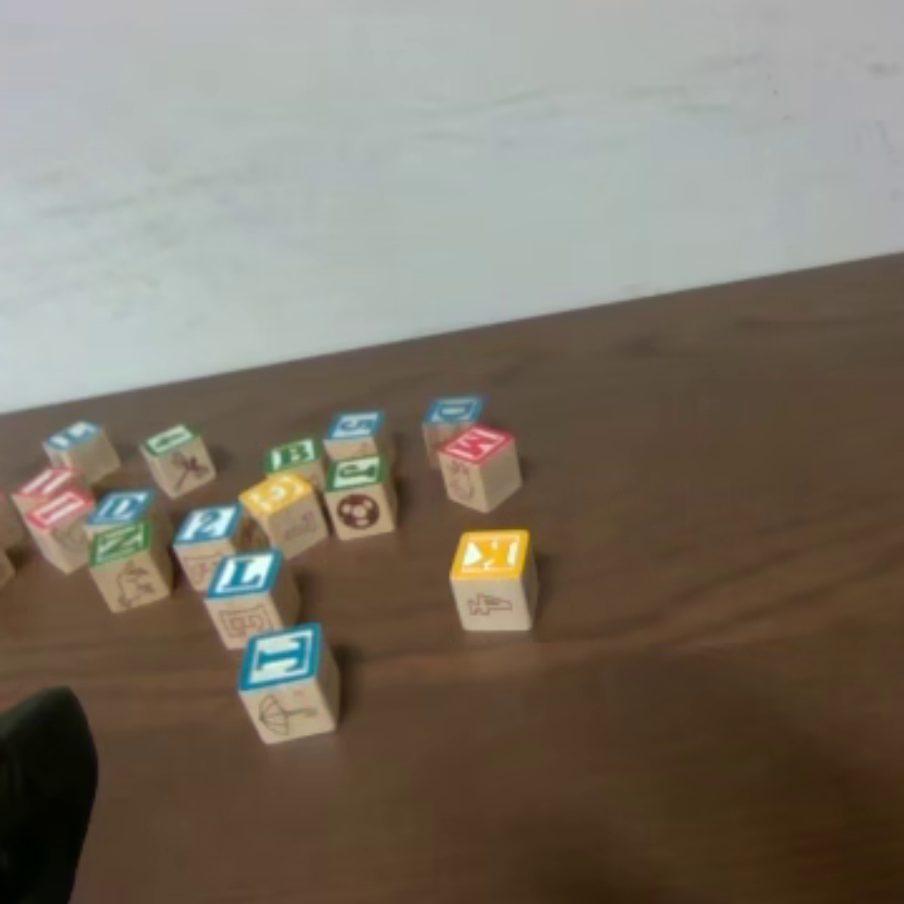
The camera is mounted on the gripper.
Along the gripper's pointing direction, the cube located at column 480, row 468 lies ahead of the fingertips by 29.2 centimetres.
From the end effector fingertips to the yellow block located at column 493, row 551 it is 24.6 centimetres.
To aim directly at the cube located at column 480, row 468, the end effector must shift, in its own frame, down.
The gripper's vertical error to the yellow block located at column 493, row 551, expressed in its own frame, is 10.9 centimetres down.
